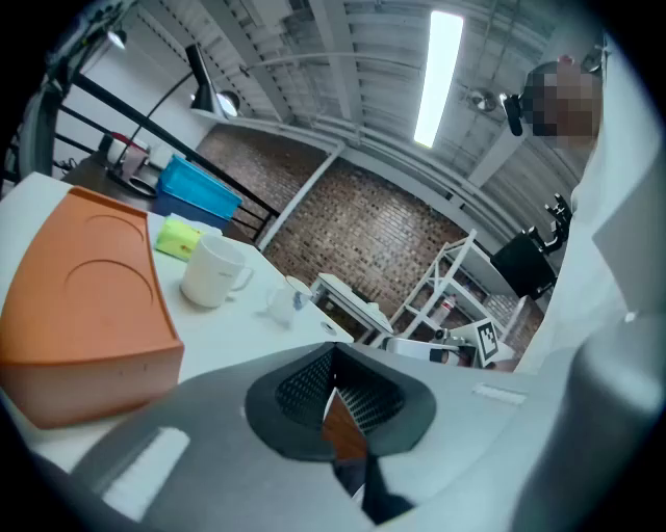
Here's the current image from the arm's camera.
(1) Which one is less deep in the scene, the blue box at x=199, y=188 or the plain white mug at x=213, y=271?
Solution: Pretty sure it's the plain white mug.
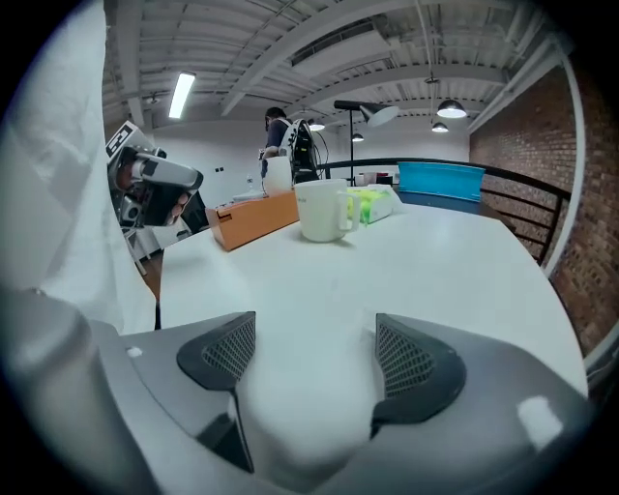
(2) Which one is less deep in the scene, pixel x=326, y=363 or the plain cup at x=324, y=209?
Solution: Pretty sure it's pixel x=326, y=363.
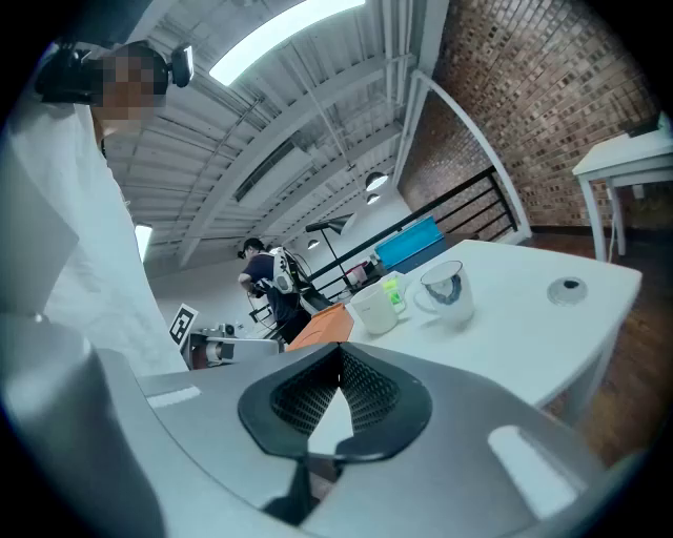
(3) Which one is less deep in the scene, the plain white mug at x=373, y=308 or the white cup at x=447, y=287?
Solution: Pretty sure it's the white cup.
